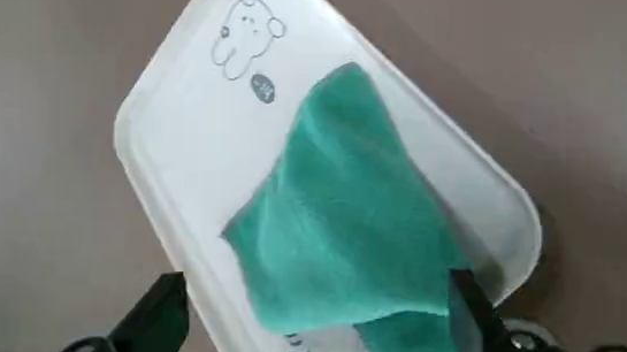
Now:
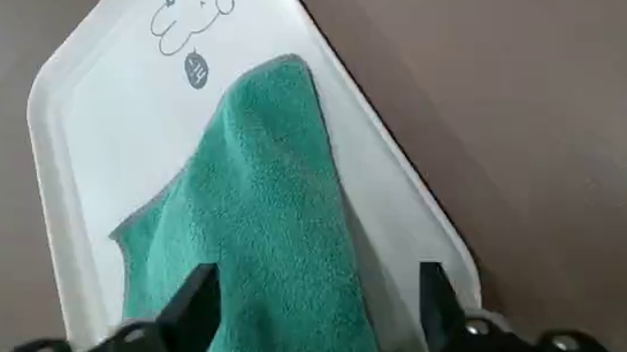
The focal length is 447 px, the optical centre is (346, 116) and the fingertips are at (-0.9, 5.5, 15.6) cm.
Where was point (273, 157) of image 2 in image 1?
[359, 146]
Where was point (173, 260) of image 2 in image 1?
[290, 240]
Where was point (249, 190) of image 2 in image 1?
[346, 173]
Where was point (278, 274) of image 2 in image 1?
[385, 231]
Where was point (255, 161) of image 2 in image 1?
[346, 151]
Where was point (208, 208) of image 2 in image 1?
[315, 194]
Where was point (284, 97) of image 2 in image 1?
[354, 98]
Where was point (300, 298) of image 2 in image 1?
[407, 243]
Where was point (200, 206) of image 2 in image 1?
[306, 193]
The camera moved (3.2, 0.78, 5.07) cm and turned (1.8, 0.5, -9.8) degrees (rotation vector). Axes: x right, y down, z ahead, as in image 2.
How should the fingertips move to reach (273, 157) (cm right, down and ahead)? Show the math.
Same point in image 1: (359, 146)
Lens distortion: small
With the camera's turn undone = (359, 146) rotated by (-1.8, -0.5, 9.8) degrees = (349, 162)
Disparity in x = 349 - 273 = 76 px
Pixels from centre = 349 - 346 = 3 px
Depth = (focal length * move right - pixels from centre * move ahead) / disparity = (447 * 3.2 - 3 * 5.07) / 76 = (1430.4 - 15.21) / 76 = 1415.19 / 76 = 18.6 cm
Right of the camera = (x - centre x) * depth / focal length = (273 - 346) * 18.6 / 447 = -3.0 cm
Down from the camera = (y - centre y) * depth / focal length = (157 - 116) * 18.6 / 447 = 1.7 cm
From the fingertips = (right, down, depth) - fingertips = (-3.0, 1.7, 18.6) - (-0.9, 5.5, 15.6) = (-2.1, -3.8, 3.0) cm
Between the fingers? no
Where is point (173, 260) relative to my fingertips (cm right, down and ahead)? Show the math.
Same point in image 1: (290, 240)
Lens distortion: small
With the camera's turn undone = (290, 240) rotated by (-1.8, -0.5, 9.8) degrees = (264, 244)
Disparity in x = 264 - 173 = 91 px
Pixels from centre = 264 - 346 = -82 px
Depth = (focal length * move right - pixels from centre * move ahead) / disparity = (447 * 3.2 - (-82) * 5.07) / 91 = (1430.4 - (-415.74)) / 91 = 1846.14 / 91 = 20.3 cm
Right of the camera = (x - centre x) * depth / focal length = (173 - 346) * 20.3 / 447 = -7.9 cm
Down from the camera = (y - centre y) * depth / focal length = (260 - 116) * 20.3 / 447 = 6.5 cm
From the fingertips = (right, down, depth) - fingertips = (-7.9, 6.5, 20.3) - (-0.9, 5.5, 15.6) = (-7.0, 1.0, 4.7) cm
Between the fingers? no
